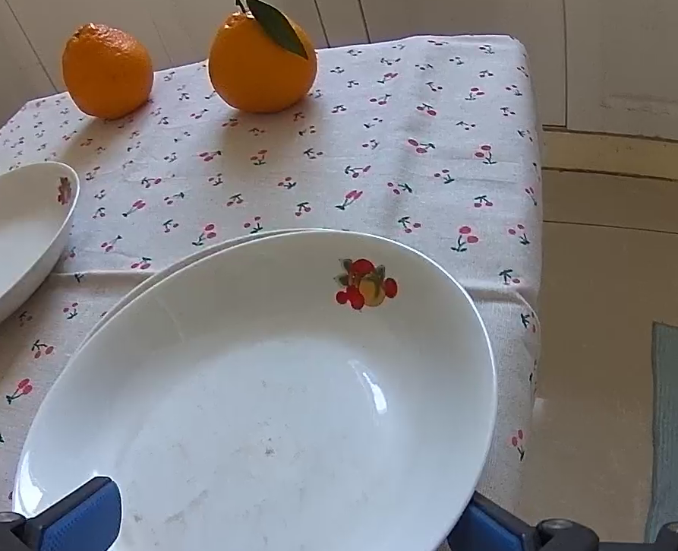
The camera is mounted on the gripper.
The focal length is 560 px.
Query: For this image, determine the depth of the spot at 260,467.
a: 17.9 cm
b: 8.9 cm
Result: a
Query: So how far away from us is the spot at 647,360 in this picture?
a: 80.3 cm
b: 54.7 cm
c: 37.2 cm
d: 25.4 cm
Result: a
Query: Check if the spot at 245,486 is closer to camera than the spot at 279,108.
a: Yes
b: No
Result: a
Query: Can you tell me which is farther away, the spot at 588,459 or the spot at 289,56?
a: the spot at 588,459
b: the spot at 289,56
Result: a
